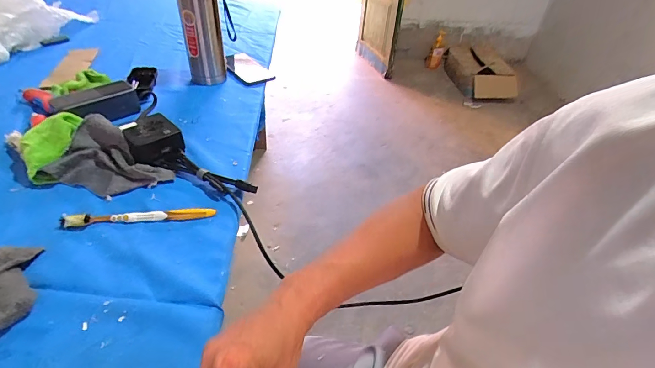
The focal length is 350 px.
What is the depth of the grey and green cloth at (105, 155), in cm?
52.1
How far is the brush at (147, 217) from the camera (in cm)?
47.0
